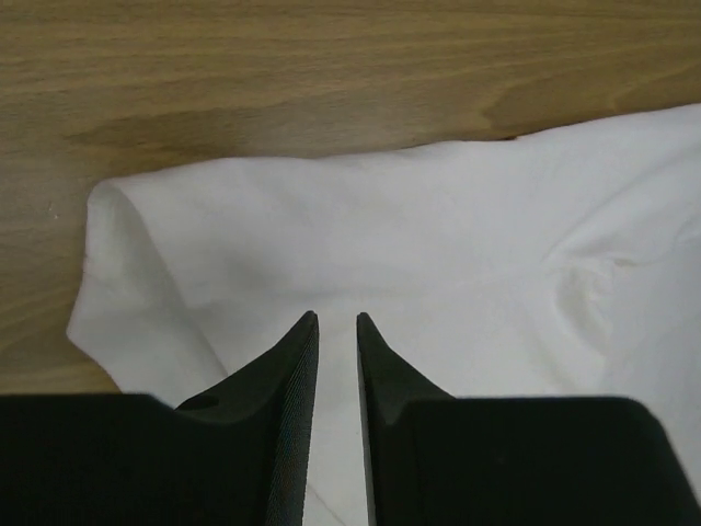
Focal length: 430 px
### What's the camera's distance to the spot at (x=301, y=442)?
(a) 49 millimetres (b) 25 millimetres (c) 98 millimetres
(c) 98 millimetres

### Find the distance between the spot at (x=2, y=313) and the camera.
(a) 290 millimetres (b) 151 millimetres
(b) 151 millimetres

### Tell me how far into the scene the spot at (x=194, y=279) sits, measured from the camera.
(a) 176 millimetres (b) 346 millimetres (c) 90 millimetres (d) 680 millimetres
(a) 176 millimetres

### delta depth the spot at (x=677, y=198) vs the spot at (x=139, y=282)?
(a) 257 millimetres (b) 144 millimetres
(b) 144 millimetres

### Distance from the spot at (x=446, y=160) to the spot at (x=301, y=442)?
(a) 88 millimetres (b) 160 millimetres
(b) 160 millimetres

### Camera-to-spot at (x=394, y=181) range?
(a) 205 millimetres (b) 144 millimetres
(a) 205 millimetres

